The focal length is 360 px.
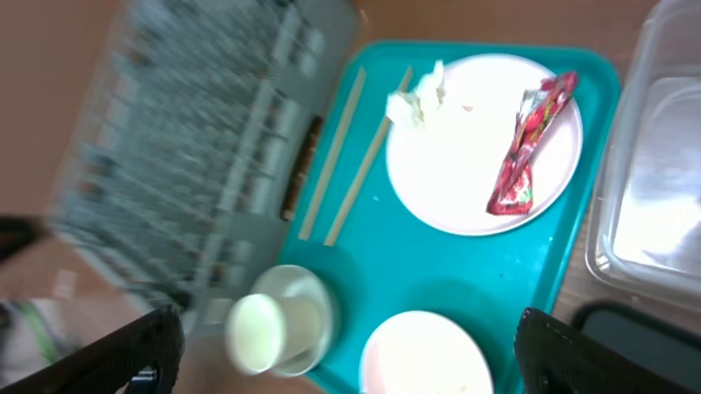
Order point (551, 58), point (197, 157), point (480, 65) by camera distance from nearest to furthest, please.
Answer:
point (551, 58) < point (480, 65) < point (197, 157)

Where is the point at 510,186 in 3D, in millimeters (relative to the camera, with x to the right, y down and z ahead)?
(152, -8, 329)

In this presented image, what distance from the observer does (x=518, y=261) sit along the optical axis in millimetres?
330

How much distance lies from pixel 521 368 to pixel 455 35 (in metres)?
0.407

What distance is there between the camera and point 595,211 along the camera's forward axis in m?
0.297

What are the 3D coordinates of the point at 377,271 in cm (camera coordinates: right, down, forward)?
(3.4, 8.7, 40.4)

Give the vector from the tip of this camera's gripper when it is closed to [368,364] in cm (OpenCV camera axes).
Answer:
(2.1, 13.2, 25.3)

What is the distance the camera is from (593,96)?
32.0 cm

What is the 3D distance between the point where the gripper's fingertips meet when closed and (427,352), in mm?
281

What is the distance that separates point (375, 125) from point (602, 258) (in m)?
0.273

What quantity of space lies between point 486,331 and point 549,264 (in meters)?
0.084

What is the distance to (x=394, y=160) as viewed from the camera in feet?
1.309

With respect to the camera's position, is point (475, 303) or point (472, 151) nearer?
point (475, 303)

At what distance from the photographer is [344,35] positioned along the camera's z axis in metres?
0.487

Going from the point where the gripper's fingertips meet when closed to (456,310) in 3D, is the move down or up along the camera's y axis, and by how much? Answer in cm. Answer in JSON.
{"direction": "down", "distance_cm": 7.9}

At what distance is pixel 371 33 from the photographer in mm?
487

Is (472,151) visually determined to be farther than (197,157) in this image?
No

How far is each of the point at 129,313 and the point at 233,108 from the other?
490 mm

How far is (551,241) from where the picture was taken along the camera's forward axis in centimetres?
31.9

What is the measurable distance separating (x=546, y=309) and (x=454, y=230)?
102 millimetres

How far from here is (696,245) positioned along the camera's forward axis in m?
0.263

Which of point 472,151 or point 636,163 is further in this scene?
point 472,151

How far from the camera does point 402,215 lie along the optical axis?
40.1 cm

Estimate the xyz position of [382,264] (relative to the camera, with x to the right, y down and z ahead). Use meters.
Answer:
(0.040, 0.078, 0.401)

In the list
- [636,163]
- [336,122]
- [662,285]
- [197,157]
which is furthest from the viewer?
[336,122]

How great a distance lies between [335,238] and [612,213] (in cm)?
28.1

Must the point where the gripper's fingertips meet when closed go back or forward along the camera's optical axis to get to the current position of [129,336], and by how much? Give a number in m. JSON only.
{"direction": "back", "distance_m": 0.021}
